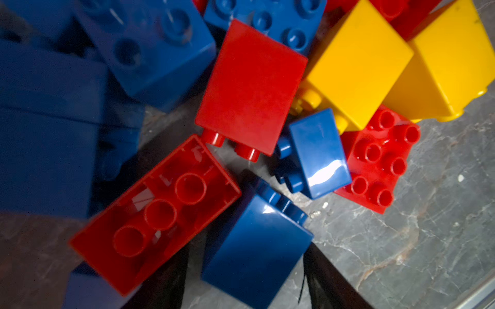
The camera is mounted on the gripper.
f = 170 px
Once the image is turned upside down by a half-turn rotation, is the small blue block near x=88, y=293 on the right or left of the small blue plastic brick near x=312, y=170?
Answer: Right
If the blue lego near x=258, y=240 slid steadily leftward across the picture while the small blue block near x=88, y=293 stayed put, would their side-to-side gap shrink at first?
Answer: Yes
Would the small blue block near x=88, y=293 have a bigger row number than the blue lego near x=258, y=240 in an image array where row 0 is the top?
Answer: Yes
